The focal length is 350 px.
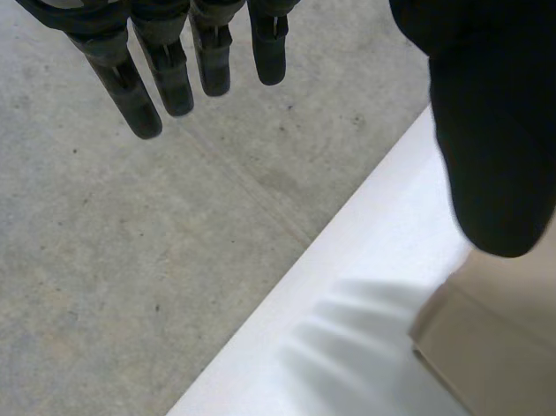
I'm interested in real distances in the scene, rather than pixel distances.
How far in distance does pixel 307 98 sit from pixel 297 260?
26.0 centimetres

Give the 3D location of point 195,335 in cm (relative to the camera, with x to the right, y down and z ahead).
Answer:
(-10.9, 16.8, 45.5)

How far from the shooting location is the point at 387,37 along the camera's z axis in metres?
0.626

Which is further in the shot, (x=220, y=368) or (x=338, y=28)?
(x=338, y=28)

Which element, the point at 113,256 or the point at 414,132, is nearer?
the point at 113,256

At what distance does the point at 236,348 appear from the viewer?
0.417 metres

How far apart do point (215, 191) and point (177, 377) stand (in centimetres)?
25.0

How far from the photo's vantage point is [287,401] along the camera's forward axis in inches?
10.23

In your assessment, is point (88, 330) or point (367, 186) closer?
point (88, 330)

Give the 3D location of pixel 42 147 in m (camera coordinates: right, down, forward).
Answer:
(-0.298, -0.077, 0.437)

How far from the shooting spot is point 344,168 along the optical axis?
0.558 meters

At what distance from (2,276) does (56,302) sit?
66 millimetres

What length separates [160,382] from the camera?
434 mm

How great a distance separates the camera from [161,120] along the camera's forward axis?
19.10 inches

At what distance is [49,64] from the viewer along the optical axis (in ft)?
1.493

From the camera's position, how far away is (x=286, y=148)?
534 millimetres

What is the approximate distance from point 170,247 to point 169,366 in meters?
0.152
